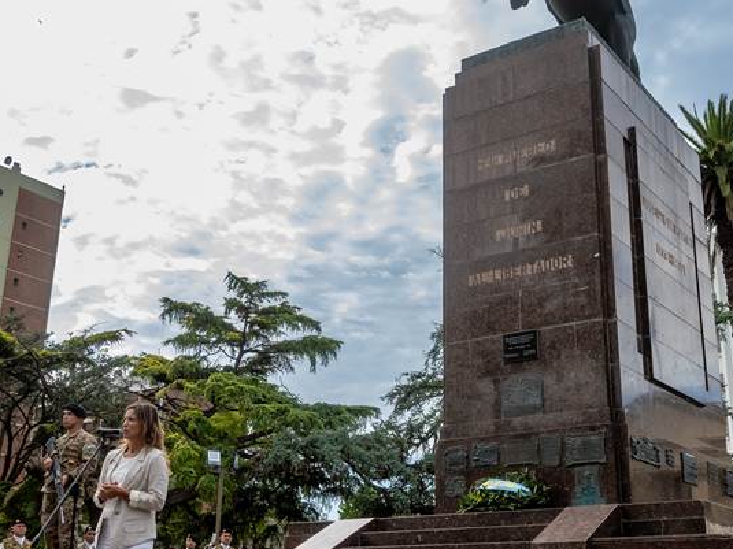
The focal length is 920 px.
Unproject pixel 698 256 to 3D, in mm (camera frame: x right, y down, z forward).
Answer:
(5731, -309, 15626)

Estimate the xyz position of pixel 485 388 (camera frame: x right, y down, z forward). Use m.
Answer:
(1.67, 1.58, 12.79)

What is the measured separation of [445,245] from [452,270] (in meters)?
0.48

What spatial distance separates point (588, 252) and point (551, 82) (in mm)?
3012

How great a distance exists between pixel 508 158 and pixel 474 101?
1.30 meters

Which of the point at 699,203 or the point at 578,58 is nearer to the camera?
the point at 578,58

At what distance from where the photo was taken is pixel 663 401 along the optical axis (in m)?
12.8

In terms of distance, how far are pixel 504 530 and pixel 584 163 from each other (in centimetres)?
550

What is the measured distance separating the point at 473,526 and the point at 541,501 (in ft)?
3.20

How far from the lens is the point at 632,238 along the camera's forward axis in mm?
13215

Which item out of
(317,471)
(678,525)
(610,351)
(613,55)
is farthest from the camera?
(317,471)

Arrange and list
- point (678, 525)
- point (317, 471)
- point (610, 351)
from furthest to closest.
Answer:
point (317, 471), point (610, 351), point (678, 525)

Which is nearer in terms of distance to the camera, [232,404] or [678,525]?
[678,525]

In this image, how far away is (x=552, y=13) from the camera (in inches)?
625

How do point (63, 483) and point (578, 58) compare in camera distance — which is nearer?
point (63, 483)

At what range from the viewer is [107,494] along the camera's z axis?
20.5 feet

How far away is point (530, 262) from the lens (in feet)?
42.8

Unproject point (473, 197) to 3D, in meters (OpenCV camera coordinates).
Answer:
(1.64, -1.17, 13.96)

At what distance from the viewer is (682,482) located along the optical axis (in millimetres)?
12424

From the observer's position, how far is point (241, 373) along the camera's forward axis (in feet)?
130

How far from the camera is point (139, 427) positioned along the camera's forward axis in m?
6.66

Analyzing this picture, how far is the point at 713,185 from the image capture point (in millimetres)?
29362

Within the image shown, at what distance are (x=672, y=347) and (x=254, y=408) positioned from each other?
22376mm
